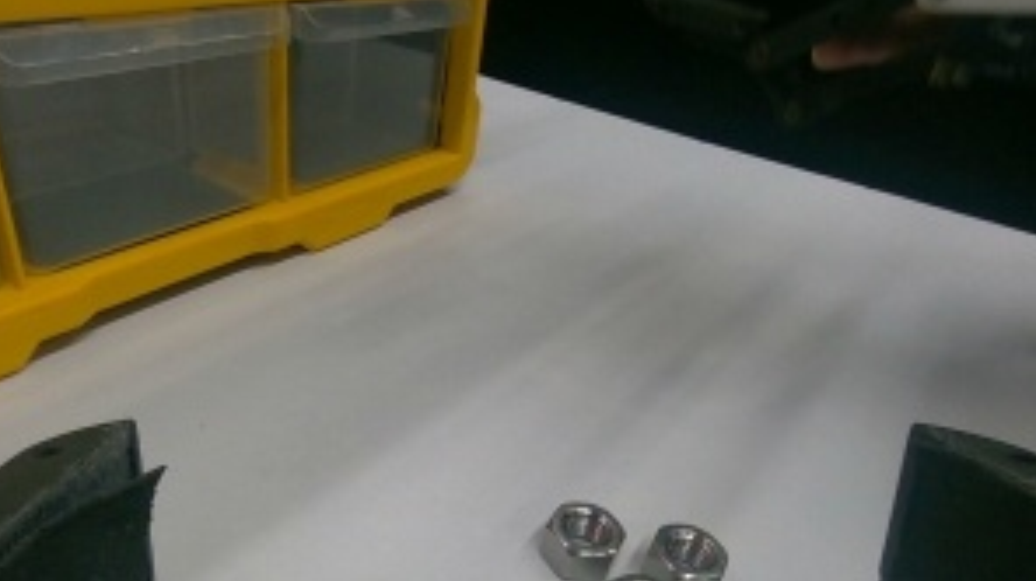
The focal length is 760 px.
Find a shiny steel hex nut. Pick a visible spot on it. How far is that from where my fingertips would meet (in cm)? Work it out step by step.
Where the fingertips would meet: pixel (512, 449), depth ≈ 11.4 cm
Shiny steel hex nut: pixel (680, 561), depth ≈ 21.4 cm
Ahead = object depth - fingertip depth = 21.4 - 11.4 = 10.0 cm
Right of the fingertips ≈ 5.6 cm
Down from the fingertips ≈ 3.8 cm
Distance = sqrt(ahead^2 + right^2 + down^2) = sqrt(10.0^2 + 5.6^2 + 3.8^2) = 12.1 cm
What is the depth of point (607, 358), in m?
0.318
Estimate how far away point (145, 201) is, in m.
0.291
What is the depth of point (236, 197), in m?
0.325
